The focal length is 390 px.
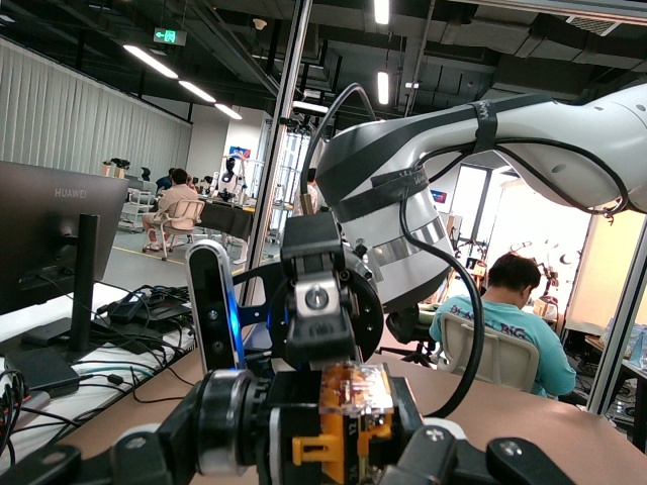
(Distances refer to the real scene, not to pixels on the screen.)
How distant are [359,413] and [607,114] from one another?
0.413 m

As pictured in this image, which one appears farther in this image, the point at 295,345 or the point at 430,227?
the point at 430,227

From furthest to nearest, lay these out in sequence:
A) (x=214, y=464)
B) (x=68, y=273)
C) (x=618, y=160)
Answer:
(x=68, y=273)
(x=618, y=160)
(x=214, y=464)

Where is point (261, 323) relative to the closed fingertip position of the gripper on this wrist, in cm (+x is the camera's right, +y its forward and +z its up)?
(-4.0, 13.7, 0.3)

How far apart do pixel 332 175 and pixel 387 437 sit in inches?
11.66

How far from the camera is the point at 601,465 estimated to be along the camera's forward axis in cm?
88.3

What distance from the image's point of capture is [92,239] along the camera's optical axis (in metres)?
0.942

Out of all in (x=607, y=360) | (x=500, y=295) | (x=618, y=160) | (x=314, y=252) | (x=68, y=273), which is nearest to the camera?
(x=314, y=252)

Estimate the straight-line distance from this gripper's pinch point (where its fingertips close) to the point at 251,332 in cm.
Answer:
14.3

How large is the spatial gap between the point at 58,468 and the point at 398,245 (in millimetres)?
312

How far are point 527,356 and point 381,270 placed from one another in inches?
51.38

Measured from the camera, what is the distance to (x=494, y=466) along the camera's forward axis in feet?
0.326

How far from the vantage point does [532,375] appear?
1.418 m

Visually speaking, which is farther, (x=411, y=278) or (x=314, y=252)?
(x=411, y=278)

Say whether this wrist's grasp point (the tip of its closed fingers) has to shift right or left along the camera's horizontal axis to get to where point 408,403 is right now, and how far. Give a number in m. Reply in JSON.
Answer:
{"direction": "right", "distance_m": 0.038}

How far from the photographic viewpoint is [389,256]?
376 millimetres

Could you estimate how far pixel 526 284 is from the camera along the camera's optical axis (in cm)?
162.7

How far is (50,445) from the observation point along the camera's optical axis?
637 millimetres

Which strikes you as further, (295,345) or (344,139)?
(344,139)

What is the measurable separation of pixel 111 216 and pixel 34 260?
11.19 inches

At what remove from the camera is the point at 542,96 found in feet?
1.267

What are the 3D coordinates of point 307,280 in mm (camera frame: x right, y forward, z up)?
(-8, 160, -14)

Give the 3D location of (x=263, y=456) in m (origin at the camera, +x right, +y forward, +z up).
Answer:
(-0.019, 0.119, -0.064)

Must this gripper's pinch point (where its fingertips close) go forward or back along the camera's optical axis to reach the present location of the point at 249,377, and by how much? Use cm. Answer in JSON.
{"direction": "back", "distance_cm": 2.7}

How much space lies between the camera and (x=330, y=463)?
11.8 centimetres

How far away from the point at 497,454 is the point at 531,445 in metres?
0.010

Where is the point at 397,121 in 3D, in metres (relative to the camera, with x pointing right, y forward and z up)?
(0.070, 0.386, 0.124)
